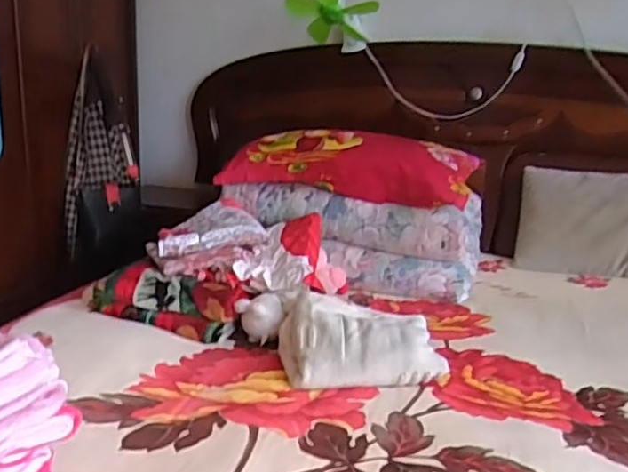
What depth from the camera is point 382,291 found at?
1.575 m

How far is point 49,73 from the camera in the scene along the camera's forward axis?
192.5 centimetres

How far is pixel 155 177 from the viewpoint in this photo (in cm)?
240.2

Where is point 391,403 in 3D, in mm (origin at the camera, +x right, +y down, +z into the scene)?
(136, 293, 1107)

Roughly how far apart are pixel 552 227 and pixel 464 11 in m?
0.681

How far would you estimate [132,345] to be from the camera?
1.265m

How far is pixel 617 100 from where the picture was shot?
1.759m

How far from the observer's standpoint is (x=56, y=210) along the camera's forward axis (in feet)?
6.605

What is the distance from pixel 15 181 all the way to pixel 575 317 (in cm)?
160.0

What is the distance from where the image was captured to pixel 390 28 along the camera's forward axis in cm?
191.7

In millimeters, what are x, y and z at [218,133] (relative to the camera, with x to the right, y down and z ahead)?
(-346, -372, 2294)

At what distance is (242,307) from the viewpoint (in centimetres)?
132.6

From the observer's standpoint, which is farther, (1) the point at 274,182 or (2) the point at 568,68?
(2) the point at 568,68

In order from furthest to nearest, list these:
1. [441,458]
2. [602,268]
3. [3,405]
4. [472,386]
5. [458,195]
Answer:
[602,268] > [458,195] > [472,386] > [441,458] > [3,405]

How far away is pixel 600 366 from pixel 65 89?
5.584 feet

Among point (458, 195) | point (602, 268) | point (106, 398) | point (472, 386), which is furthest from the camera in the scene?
point (602, 268)

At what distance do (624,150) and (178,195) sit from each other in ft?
5.025

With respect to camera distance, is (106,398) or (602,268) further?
(602,268)

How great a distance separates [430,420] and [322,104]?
53.63 inches

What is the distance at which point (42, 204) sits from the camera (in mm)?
1979

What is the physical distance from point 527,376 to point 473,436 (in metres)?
0.273

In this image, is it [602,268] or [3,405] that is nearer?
[3,405]

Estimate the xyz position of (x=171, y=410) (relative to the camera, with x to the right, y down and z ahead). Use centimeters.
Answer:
(-24.0, 29.4, 106.4)
